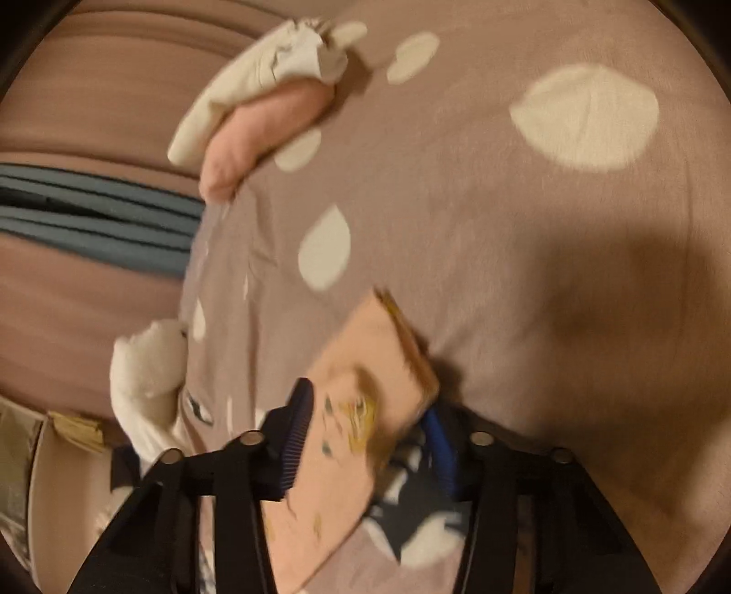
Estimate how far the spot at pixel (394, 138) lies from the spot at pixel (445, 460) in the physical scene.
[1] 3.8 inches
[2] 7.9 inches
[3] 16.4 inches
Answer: 2
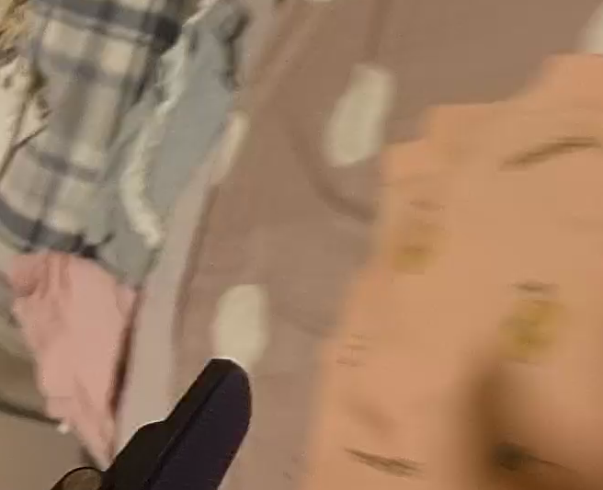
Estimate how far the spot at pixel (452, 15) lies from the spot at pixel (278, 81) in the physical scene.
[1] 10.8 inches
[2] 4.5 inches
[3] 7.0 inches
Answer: 3
